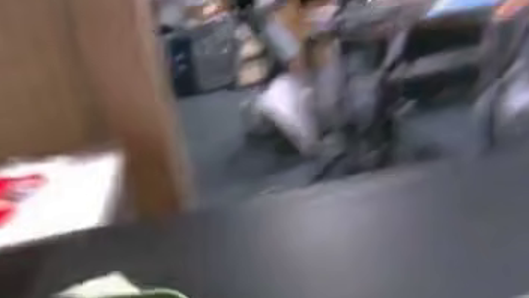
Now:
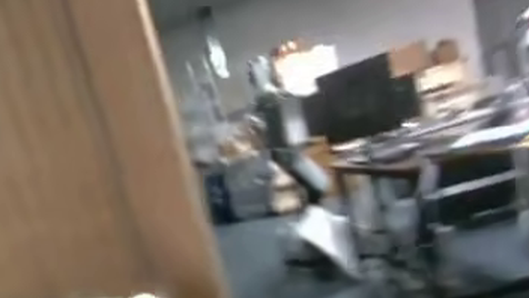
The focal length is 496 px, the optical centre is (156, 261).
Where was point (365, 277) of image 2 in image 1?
[323, 153]
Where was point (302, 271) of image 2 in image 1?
[261, 144]
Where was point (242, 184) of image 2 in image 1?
[208, 52]
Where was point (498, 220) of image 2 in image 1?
[456, 99]
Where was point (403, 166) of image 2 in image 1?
[373, 31]
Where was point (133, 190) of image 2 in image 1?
[86, 36]
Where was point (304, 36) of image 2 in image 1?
out of view
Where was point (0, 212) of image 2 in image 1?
out of view
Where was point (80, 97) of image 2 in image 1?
out of view
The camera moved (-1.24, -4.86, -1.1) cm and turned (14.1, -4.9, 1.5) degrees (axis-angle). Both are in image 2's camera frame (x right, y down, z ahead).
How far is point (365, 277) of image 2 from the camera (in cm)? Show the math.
Match in image 1: (323, 153)
Lens distortion: small
Corrected for the turn = (323, 153) rotated by (-14.1, 4.9, -1.5) degrees = (366, 270)
Shift in y = 270 - 277 = -7 px, too small to triangulate
Depth ≈ 313.7 cm
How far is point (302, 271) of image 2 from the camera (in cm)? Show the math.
Match in image 1: (261, 144)
Lens distortion: small
Corrected for the turn = (261, 144) rotated by (-14.1, 4.9, -1.5) degrees = (301, 264)
Shift in y = 264 - 271 = -7 px, too small to triangulate
Depth ≈ 363.7 cm
